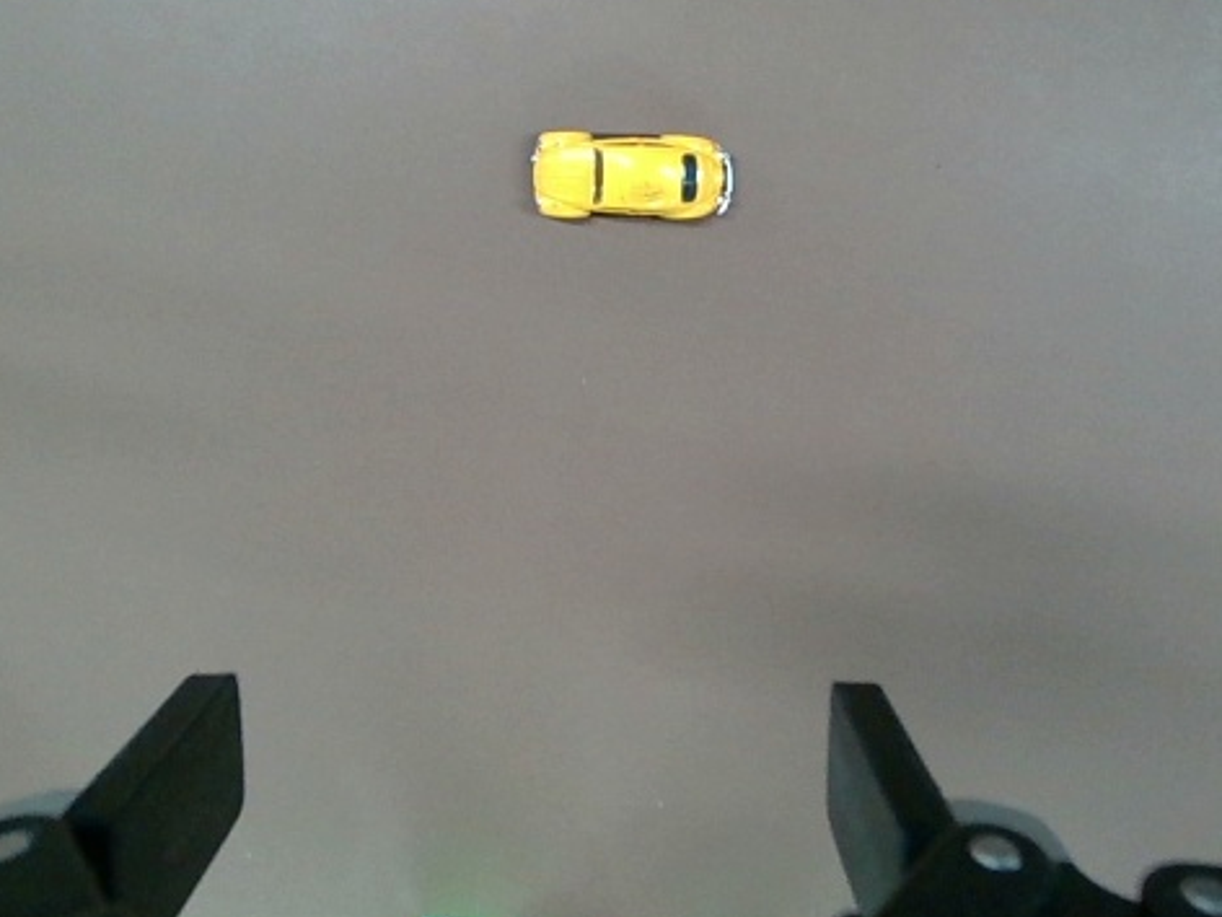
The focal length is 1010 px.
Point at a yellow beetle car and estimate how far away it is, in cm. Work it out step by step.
Pixel: (635, 177)
Endpoints: (534, 174), (731, 174)
Apparent size = 731 - 534 = 197 px
Physical size ≈ 10.8 cm
Depth = focal length * physical size / apparent size = 1010 * 10.8 / 197 = 55.4 cm
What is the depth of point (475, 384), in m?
0.605
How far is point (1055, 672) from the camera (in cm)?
61.4
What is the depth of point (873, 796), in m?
0.121
